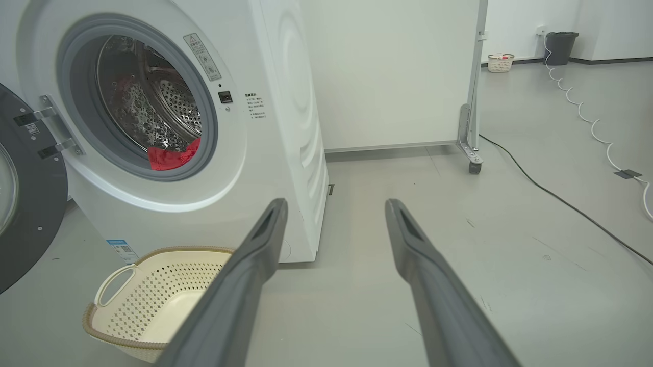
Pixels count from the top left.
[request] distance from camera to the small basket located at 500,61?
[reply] about 2275 millimetres
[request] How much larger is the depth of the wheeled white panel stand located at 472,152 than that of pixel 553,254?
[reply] about 376 millimetres
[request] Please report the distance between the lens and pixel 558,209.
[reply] about 716 millimetres
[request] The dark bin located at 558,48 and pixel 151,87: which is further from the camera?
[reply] the dark bin located at 558,48
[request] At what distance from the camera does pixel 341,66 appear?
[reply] about 927 millimetres
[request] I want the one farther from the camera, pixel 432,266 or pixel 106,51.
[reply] pixel 106,51
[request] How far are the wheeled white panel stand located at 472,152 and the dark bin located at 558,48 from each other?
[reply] about 2139 millimetres
